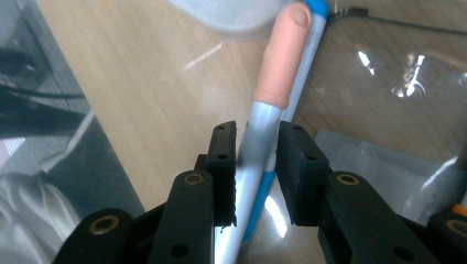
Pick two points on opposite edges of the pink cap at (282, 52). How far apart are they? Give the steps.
Actual size ~ 1.6 cm
Opposite edges: (267, 48), (300, 58)
Size in pixels = sqrt((300 - 267)**2 + (58 - 48)**2) = 34 px
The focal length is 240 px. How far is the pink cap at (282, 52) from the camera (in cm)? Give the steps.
Depth = focal length * actual size / size in pixels = 240 * 1.6 / 34 = 11.3 cm
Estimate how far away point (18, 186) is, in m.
0.229
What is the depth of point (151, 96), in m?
0.169
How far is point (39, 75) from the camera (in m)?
0.208
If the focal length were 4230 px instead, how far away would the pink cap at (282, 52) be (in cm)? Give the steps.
Depth = focal length * actual size / size in pixels = 4230 * 1.6 / 34 = 199.1 cm
